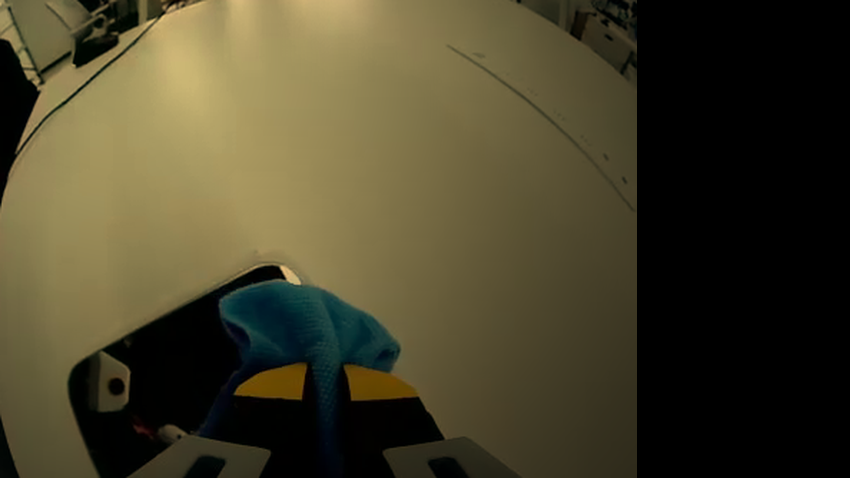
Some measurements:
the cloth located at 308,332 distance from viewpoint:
119 millimetres.
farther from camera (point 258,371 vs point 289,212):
Point 289,212.
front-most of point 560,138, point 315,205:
Point 315,205.
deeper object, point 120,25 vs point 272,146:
Point 120,25.
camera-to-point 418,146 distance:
207 millimetres.
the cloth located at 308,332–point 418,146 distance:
158 millimetres.
